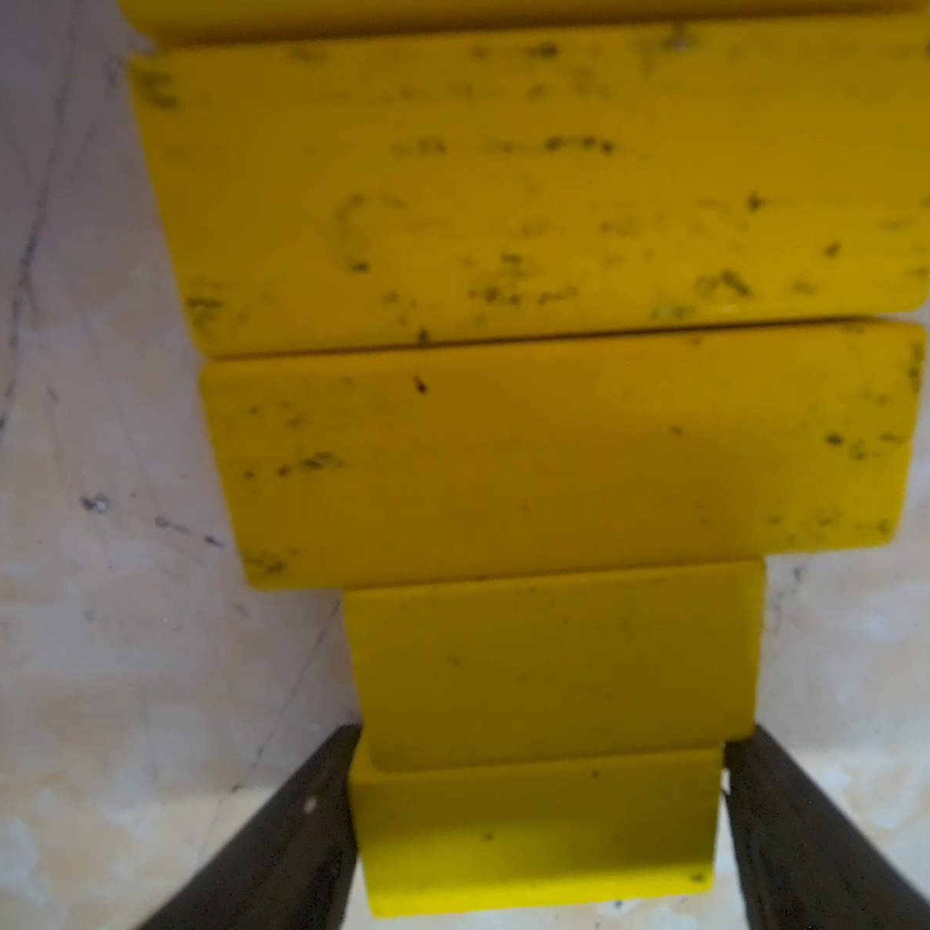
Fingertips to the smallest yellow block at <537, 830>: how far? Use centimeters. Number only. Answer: 1.2
